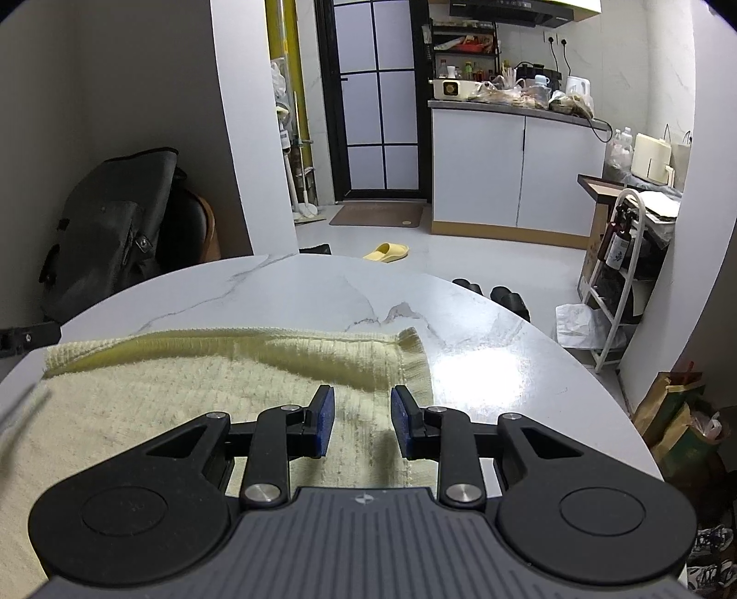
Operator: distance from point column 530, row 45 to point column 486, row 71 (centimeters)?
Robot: Around 37.9 cm, point to point.
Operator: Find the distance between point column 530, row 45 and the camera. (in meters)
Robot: Close to 1.438 m.
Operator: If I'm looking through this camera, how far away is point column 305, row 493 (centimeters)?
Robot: Approximately 5.6 cm.
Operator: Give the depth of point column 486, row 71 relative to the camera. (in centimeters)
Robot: 158.7 cm from the camera.
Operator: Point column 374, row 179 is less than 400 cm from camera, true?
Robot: yes
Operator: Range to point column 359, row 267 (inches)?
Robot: It's about 12.4 in away.
